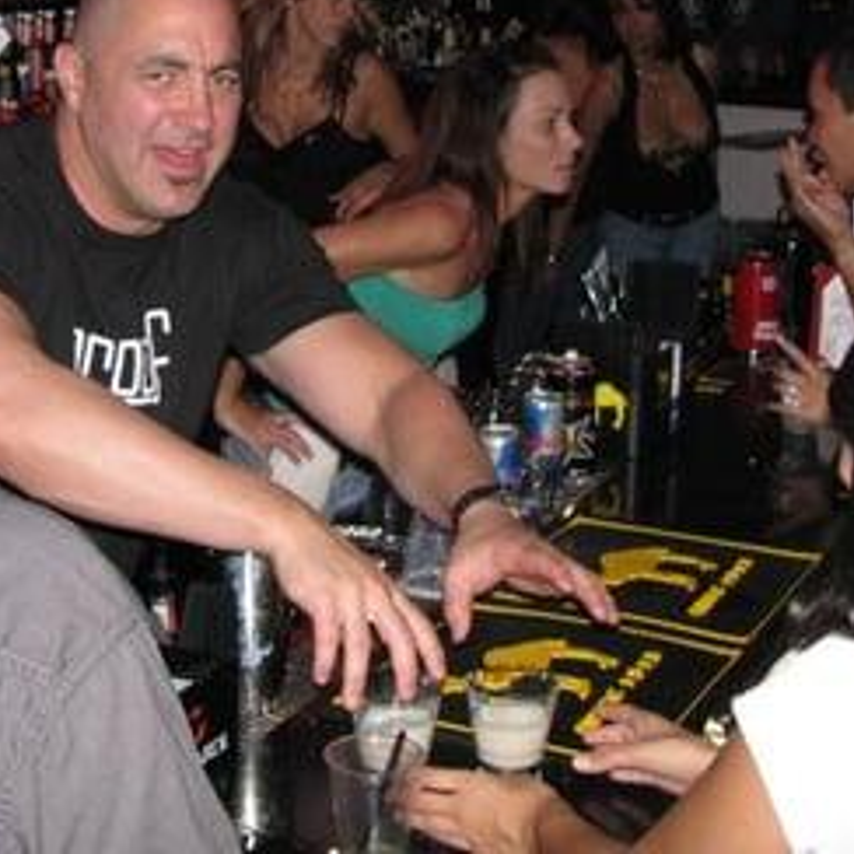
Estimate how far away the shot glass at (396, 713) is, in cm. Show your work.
Opposite edges: (380, 665), (380, 774)
True size ≈ 11.0 cm
Size in the image = 774 − 665 = 109 px
Focal length ≈ 1930 px
Distance from the camera = focal length × true size / size in the image = 1930 × 11.0 / 109 = 194.8 cm
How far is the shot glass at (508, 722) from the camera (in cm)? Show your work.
Opposite edges: (513, 671), (513, 773)
True size ≈ 10.5 cm
Size in the image = 773 − 671 = 102 px
Distance from the camera = focal length × true size / size in the image = 1930 × 10.5 / 102 = 198.7 cm
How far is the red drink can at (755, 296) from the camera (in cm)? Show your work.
Opposite edges: (756, 252), (756, 352)
True size ≈ 20.2 cm
Size in the image = 352 − 252 = 100 px
Distance from the camera = focal length × true size / size in the image = 1930 × 20.2 / 100 = 389.9 cm
